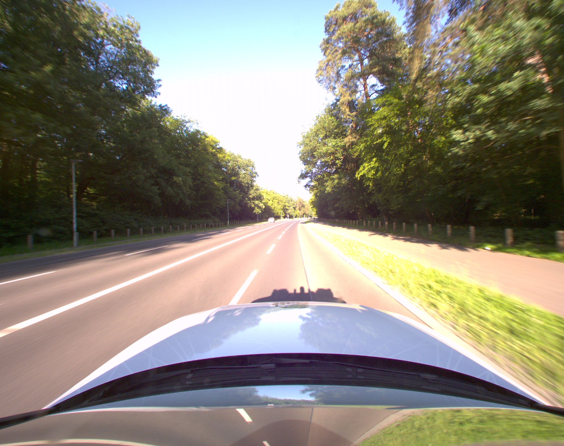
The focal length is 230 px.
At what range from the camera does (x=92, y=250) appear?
11247 mm

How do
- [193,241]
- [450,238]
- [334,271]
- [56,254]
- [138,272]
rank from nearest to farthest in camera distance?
[334,271], [138,272], [56,254], [450,238], [193,241]

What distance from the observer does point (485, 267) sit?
239 inches

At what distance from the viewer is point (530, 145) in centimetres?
820

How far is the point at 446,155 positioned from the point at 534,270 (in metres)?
6.03

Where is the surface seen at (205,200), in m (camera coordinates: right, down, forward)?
(-14.54, -4.21, 43.28)

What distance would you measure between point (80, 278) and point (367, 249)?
9394mm

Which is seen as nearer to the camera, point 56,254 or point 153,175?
point 56,254

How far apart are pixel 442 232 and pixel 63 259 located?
17.8 meters

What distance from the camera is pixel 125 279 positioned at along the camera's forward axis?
588 centimetres

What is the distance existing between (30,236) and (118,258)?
8.39 metres

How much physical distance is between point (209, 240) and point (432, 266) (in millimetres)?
12788

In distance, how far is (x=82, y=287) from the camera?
5298 millimetres

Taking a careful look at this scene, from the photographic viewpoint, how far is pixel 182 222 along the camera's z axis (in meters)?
31.7

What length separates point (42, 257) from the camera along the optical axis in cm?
916

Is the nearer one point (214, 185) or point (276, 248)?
point (276, 248)

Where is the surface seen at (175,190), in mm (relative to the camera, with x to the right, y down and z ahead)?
(-13036, -3962, 27797)

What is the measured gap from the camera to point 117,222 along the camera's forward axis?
20042mm

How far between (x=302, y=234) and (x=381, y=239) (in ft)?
24.2

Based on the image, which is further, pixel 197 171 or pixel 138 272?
pixel 197 171

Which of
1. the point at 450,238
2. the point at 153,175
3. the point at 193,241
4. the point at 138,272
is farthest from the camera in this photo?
the point at 153,175

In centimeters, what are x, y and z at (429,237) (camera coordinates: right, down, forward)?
(860, 85, 1290)

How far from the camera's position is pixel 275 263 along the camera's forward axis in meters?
7.39
